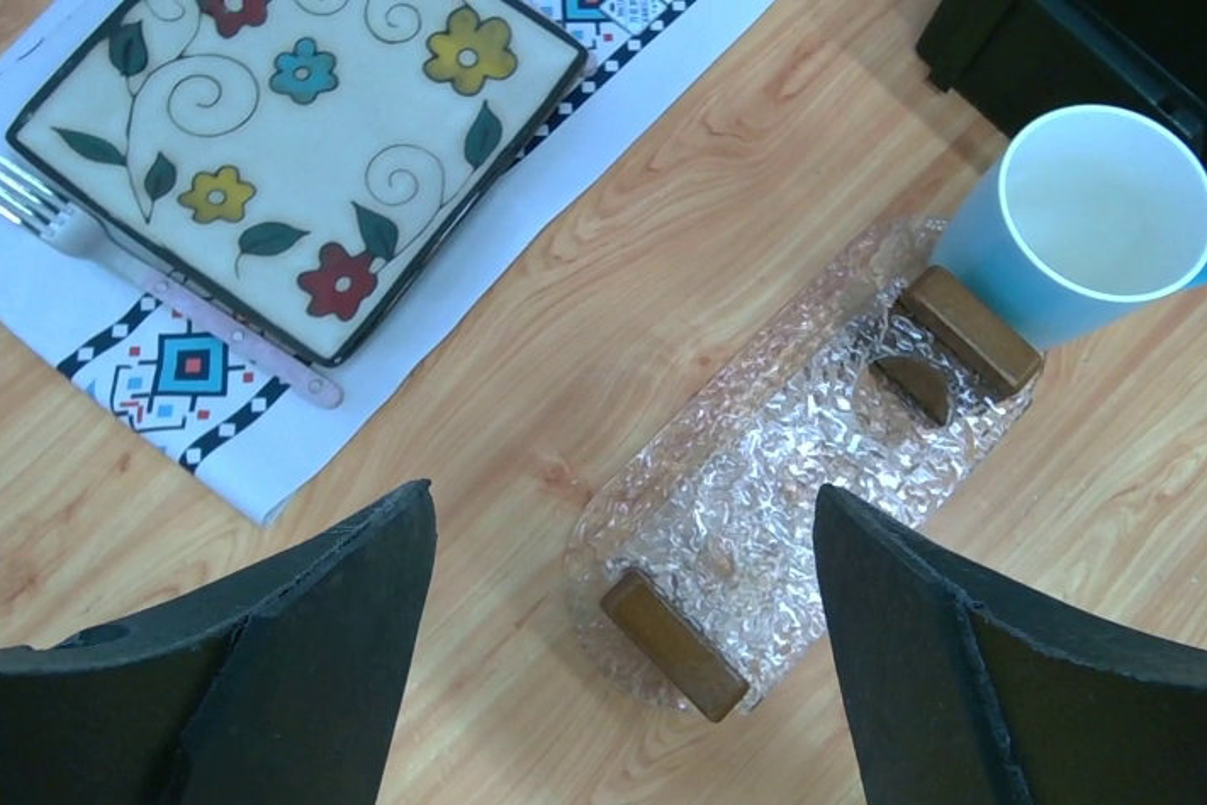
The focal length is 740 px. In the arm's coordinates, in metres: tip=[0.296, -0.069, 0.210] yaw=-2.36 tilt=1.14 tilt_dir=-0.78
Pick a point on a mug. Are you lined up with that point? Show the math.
Mug: pixel (1089, 228)
Where the gripper would land if it went straight down: (630, 548)
Offset right in the picture ≈ 0.200 m
Offset up in the picture ≈ 0.140 m
Picture right, in the arm's axes = (cos(yaw), sin(yaw)) = (cos(-2.36), sin(-2.36)) = (-0.710, -0.704)
Picture up, in the arm's axes = (-sin(yaw), cos(yaw)) = (0.704, -0.710)
Move = offset right · picture right + offset up · picture up = 0.200 · (-0.710, -0.704) + 0.140 · (0.704, -0.710) = (-0.043, -0.240) m
New position = tip + move = (0.296, -0.069) + (-0.043, -0.240) = (0.253, -0.309) m
Distance to move = √((-0.043)² + (-0.240)²) = 0.244 m
Lined up (within 0.02 m)? 0.244 ≥ 0.02, so no
